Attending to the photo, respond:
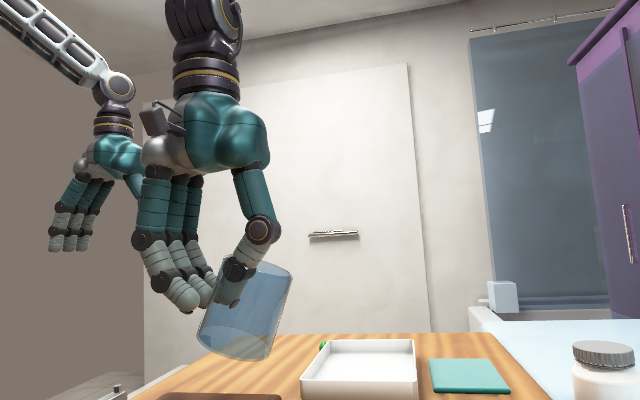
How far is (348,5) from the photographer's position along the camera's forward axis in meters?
2.72

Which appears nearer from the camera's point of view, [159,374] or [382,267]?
[382,267]

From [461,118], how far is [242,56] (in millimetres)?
1742

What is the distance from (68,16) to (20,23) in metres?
2.36

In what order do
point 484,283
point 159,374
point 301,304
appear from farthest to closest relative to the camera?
point 159,374 → point 301,304 → point 484,283

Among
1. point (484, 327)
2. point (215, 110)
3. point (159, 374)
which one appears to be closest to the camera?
point (215, 110)

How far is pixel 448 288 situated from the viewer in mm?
2575

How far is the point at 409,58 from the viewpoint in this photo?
2789mm

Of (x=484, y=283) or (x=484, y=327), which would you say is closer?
(x=484, y=327)

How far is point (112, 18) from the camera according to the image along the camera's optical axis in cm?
270.5

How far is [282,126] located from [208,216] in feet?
2.92

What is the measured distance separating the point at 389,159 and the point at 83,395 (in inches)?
118.03

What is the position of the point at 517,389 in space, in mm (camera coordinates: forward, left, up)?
(528, -269, -258)

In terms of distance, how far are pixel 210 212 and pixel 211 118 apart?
2629mm

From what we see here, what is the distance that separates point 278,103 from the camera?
2.94m

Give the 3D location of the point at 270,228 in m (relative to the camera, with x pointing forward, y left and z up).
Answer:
(0.447, 0.057, -0.033)

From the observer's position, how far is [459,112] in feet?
8.78

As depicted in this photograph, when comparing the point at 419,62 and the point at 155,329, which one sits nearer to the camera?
the point at 419,62

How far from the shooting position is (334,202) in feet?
9.08

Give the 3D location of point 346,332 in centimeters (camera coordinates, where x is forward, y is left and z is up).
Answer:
(265.9, -18.2, -91.0)

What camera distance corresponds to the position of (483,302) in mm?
2439

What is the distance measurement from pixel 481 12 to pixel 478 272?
1799 mm

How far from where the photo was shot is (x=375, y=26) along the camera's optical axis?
2.87 meters
